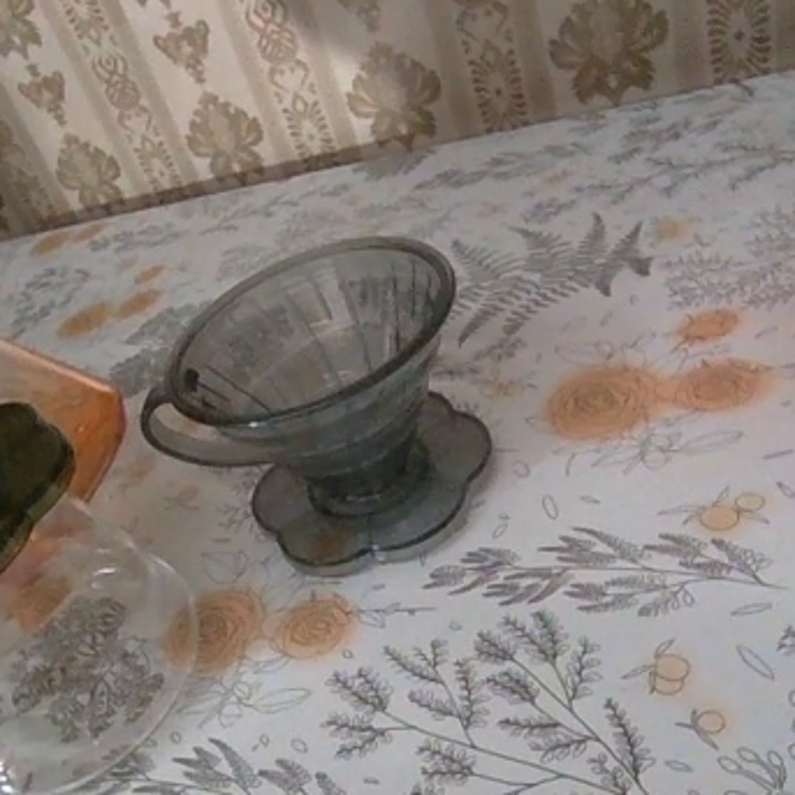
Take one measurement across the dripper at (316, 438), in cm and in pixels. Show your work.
True size: about 12.0 cm
Edges: (278, 266), (346, 571)
Size in the image = sqrt((346 - 278)^2 + (571 - 266)^2) = 312 px
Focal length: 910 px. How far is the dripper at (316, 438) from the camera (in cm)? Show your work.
Distance from the camera = focal length * true size / size in the image = 910 * 12.0 / 312 = 35.0 cm
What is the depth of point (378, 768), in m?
0.273
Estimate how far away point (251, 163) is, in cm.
69.6
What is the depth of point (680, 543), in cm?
28.9
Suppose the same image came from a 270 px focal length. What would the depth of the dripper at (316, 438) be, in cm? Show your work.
Distance from the camera = focal length * true size / size in the image = 270 * 12.0 / 312 = 10.4 cm
